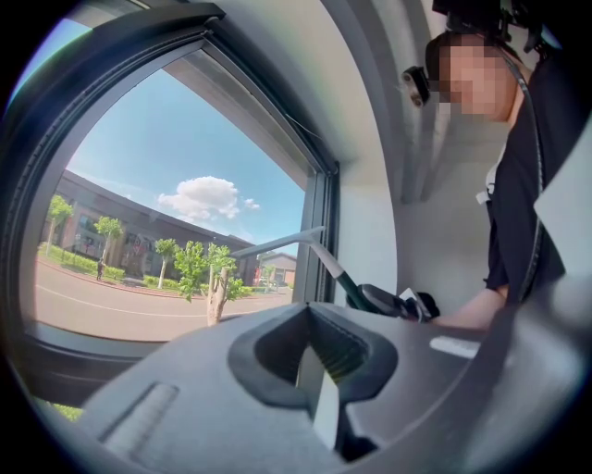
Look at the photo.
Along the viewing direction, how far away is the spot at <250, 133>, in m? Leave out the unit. 0.471
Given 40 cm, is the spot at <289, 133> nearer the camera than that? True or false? false
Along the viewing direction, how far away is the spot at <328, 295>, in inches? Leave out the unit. 21.2
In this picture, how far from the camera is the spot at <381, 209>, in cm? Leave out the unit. 56.8
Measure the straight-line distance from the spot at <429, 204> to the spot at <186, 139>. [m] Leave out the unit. 1.815
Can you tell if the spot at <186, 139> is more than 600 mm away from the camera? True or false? false
